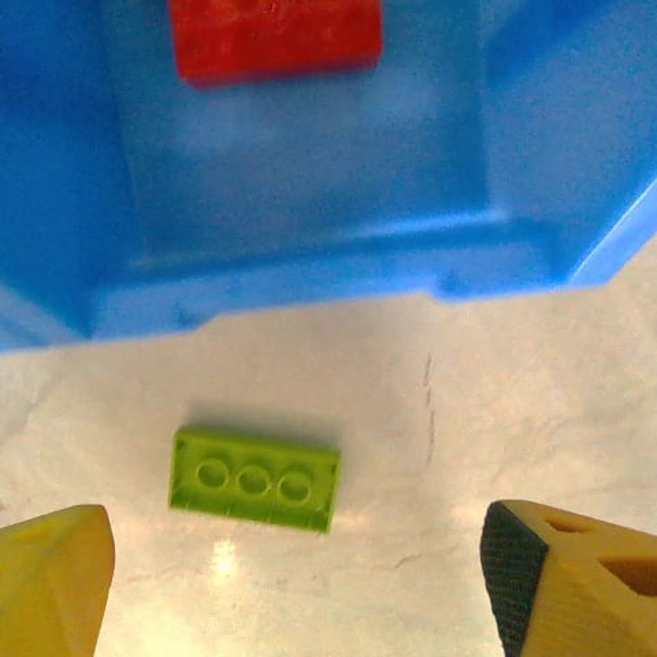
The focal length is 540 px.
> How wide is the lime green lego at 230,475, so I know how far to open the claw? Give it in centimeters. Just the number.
3.3
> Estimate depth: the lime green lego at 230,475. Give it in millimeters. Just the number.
209
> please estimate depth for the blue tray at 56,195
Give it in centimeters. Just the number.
14.3
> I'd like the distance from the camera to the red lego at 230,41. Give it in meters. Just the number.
0.167
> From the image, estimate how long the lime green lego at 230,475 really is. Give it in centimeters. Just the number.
6.4
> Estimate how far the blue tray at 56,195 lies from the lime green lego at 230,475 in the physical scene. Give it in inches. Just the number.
4.7
